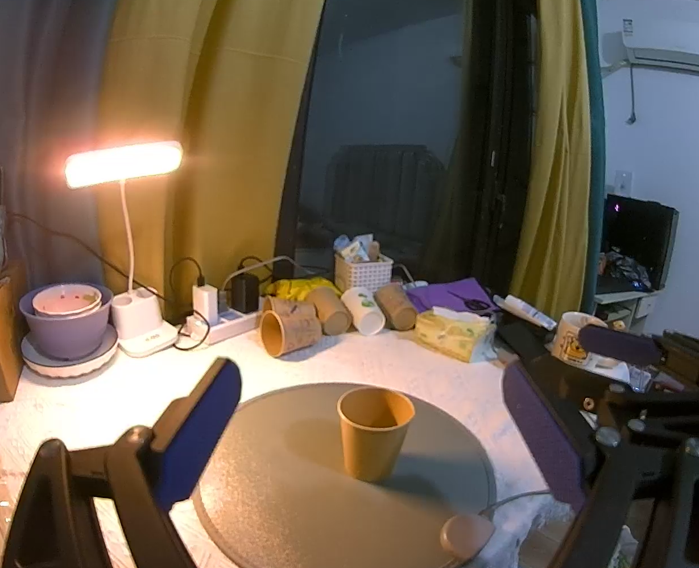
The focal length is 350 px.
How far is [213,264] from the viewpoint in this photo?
0.596 m

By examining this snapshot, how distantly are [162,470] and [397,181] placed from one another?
1.120 m

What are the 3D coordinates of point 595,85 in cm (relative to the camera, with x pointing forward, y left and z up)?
(101.9, -102.8, 83.3)

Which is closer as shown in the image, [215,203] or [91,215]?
[91,215]

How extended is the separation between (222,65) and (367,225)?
25.22 inches

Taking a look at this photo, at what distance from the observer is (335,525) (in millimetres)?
255

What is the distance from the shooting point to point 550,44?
3.373ft

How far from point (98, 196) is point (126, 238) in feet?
0.273

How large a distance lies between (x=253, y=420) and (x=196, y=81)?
1.794 ft

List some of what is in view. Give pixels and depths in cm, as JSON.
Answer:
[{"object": "tan paper cup", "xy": [374, 433], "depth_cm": 28.1}, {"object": "round grey mat", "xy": [280, 515], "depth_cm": 25.9}]

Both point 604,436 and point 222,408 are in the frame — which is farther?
point 222,408

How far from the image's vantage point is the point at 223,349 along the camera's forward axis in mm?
548

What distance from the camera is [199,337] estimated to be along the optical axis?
557 millimetres

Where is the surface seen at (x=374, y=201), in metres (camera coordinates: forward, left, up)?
(1.042, -0.075, 0.250)

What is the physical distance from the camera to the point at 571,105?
3.495 ft

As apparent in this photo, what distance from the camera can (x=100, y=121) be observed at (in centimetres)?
39.5

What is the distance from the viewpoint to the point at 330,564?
21.3 centimetres

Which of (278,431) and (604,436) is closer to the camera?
(604,436)
